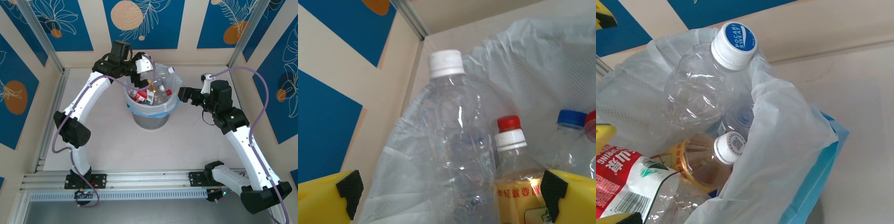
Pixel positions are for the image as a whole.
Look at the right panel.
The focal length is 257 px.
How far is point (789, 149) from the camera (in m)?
0.171
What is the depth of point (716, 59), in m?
0.195
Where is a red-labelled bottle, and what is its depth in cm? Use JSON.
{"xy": [602, 180], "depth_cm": 22.8}
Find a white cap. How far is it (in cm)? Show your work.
Location: (728, 148)
Endpoints: (717, 158), (740, 135)
Size in pixels = √((740 − 717)² + (158 − 135)²) = 33 px
Real size ≈ 3.3 cm
Depth = focal length × real size / size in pixels = 257 × 3.3 / 33 = 25.7 cm
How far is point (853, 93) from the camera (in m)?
0.490
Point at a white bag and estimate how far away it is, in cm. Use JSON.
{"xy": [772, 194], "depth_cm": 17.3}
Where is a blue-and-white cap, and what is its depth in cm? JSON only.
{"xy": [733, 43], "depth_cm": 18.5}
